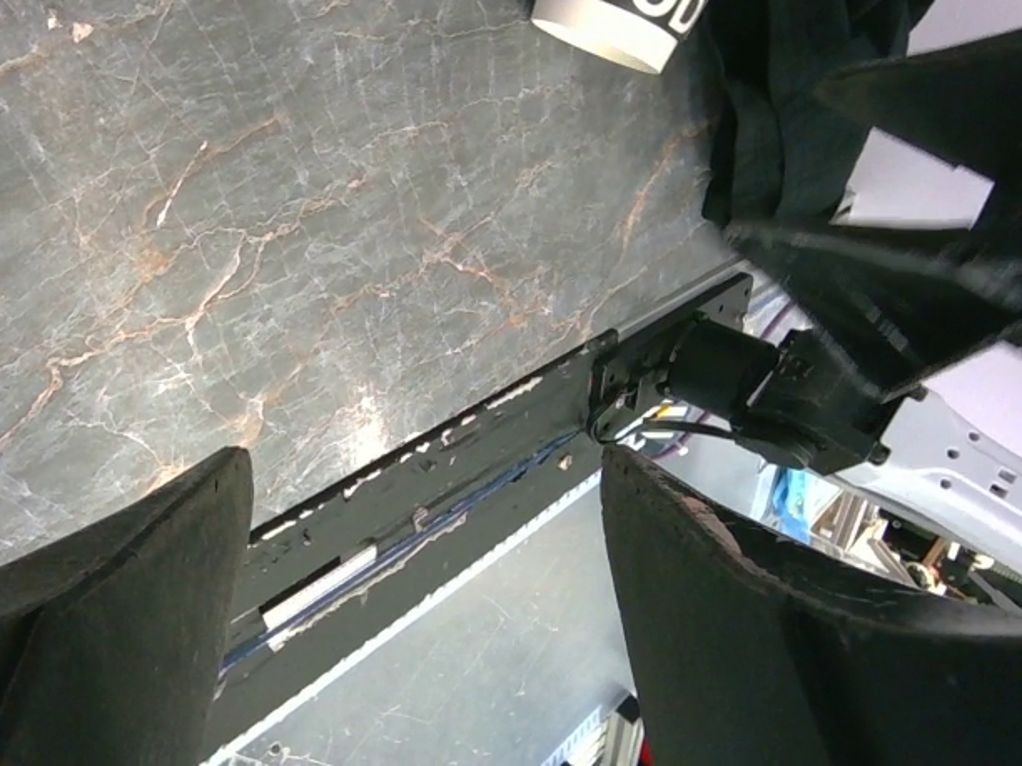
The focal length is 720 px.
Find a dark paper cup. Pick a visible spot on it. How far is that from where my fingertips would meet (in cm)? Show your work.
Where the fingertips would meet: pixel (422, 458), depth ≈ 14.9 cm
Dark paper cup: pixel (620, 10), depth ≈ 27.9 cm
Forward = object depth - fingertip depth = 27.9 - 14.9 = 13.0 cm
Right of the fingertips ≈ 7.5 cm
Down from the fingertips ≈ -15.8 cm
Straight-line distance = √(forward² + right² + down²) = √(13.0² + 7.5² + (-15.8)²) = 21.8 cm
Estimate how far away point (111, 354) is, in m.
0.249
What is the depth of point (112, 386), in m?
0.255
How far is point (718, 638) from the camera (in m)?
0.087
